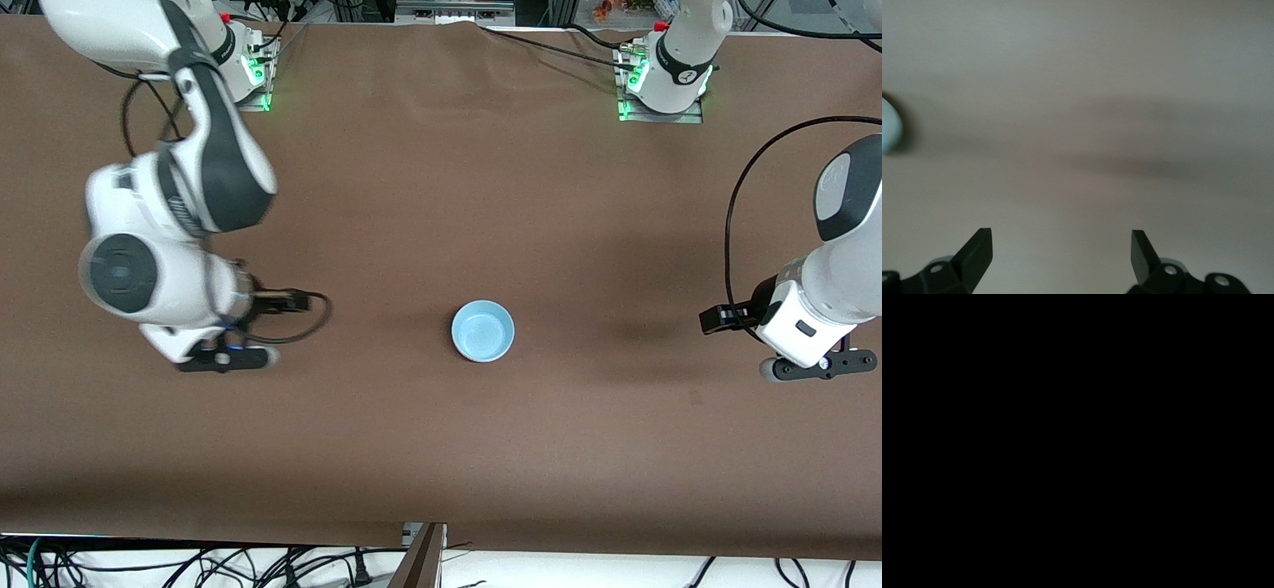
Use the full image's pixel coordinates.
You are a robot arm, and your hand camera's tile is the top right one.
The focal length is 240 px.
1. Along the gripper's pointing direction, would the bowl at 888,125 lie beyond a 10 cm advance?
yep
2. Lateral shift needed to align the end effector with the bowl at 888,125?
29.8 cm left
